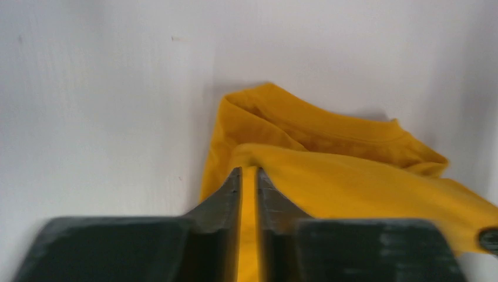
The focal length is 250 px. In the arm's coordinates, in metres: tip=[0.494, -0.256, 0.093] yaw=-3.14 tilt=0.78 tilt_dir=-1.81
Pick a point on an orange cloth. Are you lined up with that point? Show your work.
Orange cloth: pixel (350, 167)
Where the gripper would land if lowered straight down: (233, 157)
Gap right in the image ≈ 0.087 m
Gap up in the image ≈ -0.006 m
Image right, in the arm's axes = (cos(yaw), sin(yaw)) = (cos(-3.14), sin(-3.14)) = (-1.000, -0.002)
Image up, in the arm's axes = (-sin(yaw), cos(yaw)) = (0.002, -1.000)
Move = gap right × image right + gap up × image up = 0.087 × (-1.000, -0.002) + (-0.006) × (0.002, -1.000) = (-0.087, 0.006) m
New position = tip + move = (0.494, -0.256) + (-0.087, 0.006) = (0.407, -0.250) m
Length of the move = √((-0.087)² + 0.006²) = 0.087 m
Lined up (within 0.02 m)? 0.087 ≥ 0.02, so no
